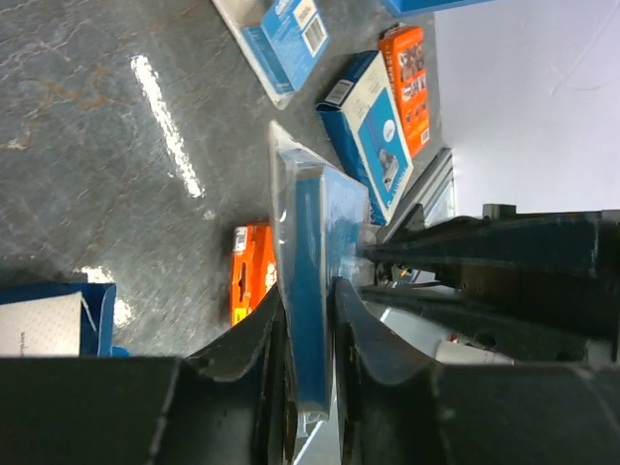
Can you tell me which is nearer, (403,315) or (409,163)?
(409,163)

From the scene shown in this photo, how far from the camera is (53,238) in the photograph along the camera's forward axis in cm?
22.7

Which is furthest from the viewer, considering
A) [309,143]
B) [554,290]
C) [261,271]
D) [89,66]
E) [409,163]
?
[409,163]

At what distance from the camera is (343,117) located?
16.18 inches

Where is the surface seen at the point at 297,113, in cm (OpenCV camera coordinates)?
(-1.3, -12.0, 39.5)

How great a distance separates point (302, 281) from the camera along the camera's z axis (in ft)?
0.36

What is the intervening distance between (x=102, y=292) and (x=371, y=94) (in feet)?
1.16

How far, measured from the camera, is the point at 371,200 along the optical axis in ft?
1.65

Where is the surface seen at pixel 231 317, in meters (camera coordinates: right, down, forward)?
(-0.067, 0.072, 0.330)

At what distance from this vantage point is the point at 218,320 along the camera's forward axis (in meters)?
0.34

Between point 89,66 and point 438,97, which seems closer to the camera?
point 89,66

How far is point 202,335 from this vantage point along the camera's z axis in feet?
1.08

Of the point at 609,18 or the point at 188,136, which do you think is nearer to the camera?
the point at 188,136

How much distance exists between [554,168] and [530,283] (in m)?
0.70

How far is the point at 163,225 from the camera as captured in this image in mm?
286

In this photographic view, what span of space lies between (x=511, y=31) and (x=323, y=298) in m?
0.72

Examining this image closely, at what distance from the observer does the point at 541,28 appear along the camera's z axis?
2.046ft

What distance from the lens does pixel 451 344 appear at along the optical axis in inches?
36.07

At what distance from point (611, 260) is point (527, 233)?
30mm

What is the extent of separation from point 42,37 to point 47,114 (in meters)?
0.04

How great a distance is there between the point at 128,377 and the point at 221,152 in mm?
304

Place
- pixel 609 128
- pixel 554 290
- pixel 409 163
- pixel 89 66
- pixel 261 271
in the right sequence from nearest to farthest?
pixel 554 290 → pixel 89 66 → pixel 261 271 → pixel 409 163 → pixel 609 128

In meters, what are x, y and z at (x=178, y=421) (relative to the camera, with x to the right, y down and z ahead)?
(-0.013, 0.019, 0.038)
